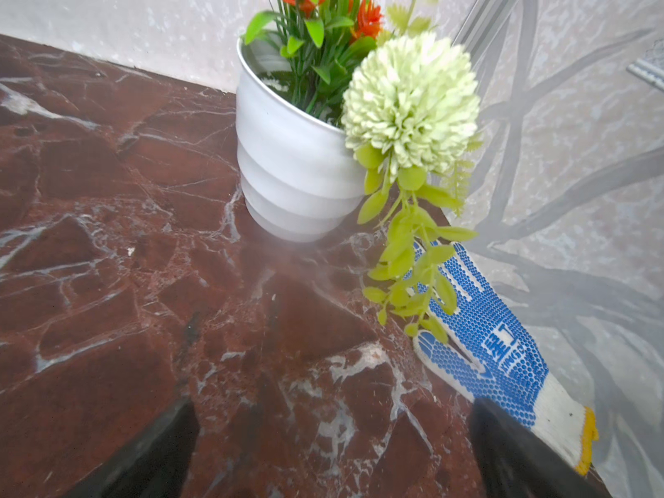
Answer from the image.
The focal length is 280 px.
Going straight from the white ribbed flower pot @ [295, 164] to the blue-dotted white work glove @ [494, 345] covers 232 mm.
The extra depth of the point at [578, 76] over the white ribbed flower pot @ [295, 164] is 131 mm.
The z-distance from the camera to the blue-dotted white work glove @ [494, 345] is 258 mm.
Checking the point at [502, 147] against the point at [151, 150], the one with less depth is the point at [151, 150].
